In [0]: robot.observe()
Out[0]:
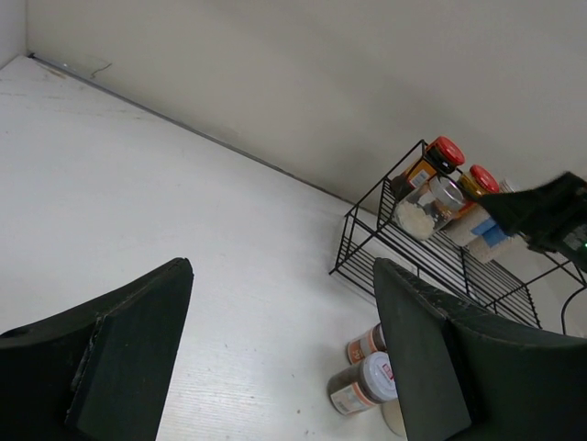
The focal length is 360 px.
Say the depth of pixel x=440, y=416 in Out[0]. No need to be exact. about 82 millimeters
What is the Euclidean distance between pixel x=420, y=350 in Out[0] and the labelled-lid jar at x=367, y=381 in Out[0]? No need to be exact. about 415 millimeters
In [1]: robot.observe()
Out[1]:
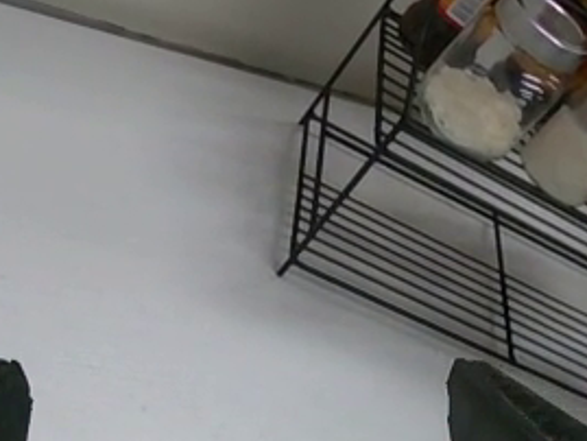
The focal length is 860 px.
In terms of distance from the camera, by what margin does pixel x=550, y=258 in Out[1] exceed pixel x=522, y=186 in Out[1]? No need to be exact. about 218 millimeters
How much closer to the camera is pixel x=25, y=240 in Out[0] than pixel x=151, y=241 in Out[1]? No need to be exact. 188 millimeters
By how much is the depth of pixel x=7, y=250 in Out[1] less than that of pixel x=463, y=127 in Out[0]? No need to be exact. 238 millimeters
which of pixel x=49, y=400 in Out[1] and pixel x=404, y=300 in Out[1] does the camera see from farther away pixel x=404, y=300 in Out[1]
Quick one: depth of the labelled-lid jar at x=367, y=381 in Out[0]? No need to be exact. about 466 millimeters
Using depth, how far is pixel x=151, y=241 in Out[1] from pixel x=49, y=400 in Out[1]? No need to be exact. about 157 millimeters
